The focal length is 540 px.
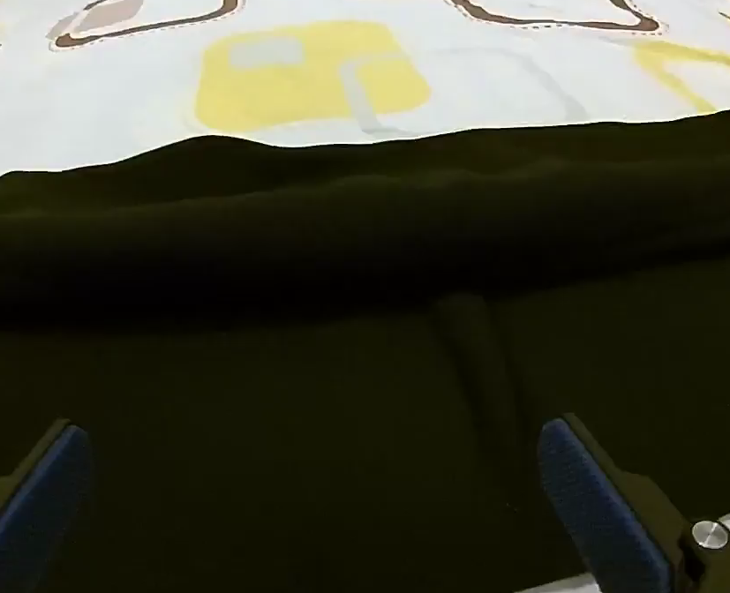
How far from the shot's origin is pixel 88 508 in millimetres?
167

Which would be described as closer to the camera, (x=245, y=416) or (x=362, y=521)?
(x=362, y=521)

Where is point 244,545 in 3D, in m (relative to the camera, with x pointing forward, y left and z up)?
(0.162, 0.038, -0.082)

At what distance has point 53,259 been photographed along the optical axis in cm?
21.6

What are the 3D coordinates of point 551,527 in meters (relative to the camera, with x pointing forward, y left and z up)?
(0.163, -0.063, -0.077)

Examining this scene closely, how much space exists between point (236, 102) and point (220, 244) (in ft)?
0.670

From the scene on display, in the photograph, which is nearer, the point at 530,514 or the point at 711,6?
the point at 530,514

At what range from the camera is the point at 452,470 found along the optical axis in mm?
180

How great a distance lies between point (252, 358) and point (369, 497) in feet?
0.244

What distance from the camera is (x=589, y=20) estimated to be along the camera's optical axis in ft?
1.641

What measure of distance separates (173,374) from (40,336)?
7.4cm

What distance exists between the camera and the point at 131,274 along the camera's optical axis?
0.220m

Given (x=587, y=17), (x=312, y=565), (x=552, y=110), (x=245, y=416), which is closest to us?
(x=312, y=565)

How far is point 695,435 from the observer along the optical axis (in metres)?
0.183

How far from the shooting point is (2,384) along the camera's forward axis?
20.0 cm

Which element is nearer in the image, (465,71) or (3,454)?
(3,454)

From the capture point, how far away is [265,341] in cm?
21.9

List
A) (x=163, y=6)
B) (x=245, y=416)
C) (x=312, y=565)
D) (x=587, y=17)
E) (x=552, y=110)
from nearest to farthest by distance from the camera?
(x=312, y=565), (x=245, y=416), (x=552, y=110), (x=587, y=17), (x=163, y=6)

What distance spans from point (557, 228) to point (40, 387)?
0.239 meters

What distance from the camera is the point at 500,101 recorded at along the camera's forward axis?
368 mm

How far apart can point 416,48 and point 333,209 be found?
282 mm

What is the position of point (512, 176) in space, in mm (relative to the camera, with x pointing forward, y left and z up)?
(241, -69, 54)

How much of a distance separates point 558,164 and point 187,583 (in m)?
0.237
